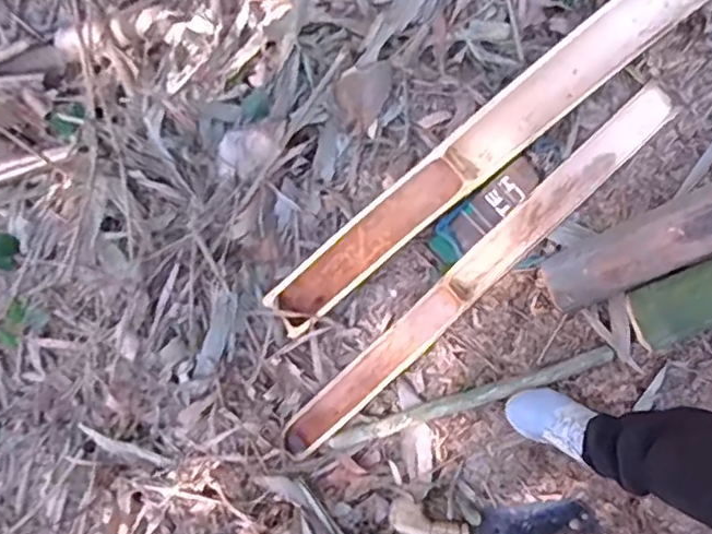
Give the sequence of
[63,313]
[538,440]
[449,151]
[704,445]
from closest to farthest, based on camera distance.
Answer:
1. [704,445]
2. [538,440]
3. [449,151]
4. [63,313]

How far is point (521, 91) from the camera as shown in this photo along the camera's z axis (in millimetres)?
1245

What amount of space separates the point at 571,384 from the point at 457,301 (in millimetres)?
266

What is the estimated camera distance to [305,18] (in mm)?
1521

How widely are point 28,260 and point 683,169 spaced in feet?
5.42

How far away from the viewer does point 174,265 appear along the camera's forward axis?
1.48m

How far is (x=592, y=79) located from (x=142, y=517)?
124.7cm

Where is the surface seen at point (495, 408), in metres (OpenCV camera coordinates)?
(0.271, 0.274, 1.232)

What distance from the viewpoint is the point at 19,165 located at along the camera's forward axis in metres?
1.93

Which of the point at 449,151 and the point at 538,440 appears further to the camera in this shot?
the point at 449,151

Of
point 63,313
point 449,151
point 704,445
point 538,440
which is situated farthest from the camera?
point 63,313

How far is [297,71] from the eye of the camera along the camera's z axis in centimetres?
150.6

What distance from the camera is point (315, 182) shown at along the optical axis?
1.44 metres

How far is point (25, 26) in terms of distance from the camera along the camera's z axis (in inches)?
77.98

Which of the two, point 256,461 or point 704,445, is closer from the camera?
point 704,445

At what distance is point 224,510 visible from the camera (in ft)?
4.20

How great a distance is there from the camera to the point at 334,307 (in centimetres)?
135.8

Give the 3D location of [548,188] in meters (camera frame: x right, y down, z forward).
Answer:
(0.365, -0.146, 1.222)

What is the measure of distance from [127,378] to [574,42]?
1.11 m

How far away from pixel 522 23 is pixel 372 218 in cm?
47.5

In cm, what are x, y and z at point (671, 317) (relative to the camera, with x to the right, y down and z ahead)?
(53.2, 8.4, 105.6)

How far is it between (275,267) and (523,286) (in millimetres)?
541

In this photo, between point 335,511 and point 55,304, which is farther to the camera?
point 55,304
